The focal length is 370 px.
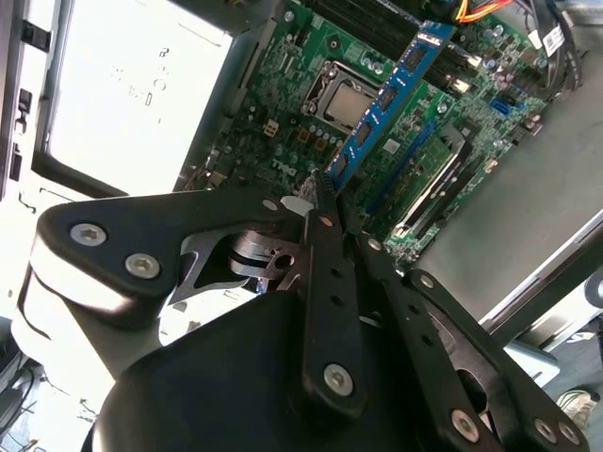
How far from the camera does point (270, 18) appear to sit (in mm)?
314

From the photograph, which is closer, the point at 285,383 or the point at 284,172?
the point at 285,383

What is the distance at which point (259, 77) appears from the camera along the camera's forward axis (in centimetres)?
33.2

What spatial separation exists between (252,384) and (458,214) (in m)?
0.37

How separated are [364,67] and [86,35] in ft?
0.71

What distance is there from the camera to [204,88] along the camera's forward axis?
0.658 ft

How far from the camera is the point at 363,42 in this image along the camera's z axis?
0.31 metres

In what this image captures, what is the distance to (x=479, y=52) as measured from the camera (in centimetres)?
31.2

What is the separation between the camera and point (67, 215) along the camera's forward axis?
3.03 inches

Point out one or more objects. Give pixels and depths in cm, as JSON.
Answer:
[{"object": "CPU socket", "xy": [344, 94], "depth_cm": 33.0}, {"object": "ram", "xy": [391, 99], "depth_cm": 15.9}]

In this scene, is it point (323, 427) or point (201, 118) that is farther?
point (201, 118)

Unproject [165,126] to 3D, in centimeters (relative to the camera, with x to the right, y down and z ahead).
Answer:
(-7.7, -5.5, 21.2)

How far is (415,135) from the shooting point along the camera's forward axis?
0.35 metres

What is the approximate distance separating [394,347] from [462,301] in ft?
0.91

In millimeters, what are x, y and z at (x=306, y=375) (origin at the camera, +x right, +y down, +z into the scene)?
(1, 26, 64)

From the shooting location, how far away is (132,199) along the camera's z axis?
9.0cm

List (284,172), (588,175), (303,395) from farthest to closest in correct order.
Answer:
(284,172) > (588,175) > (303,395)

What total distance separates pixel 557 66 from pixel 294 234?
25.1cm
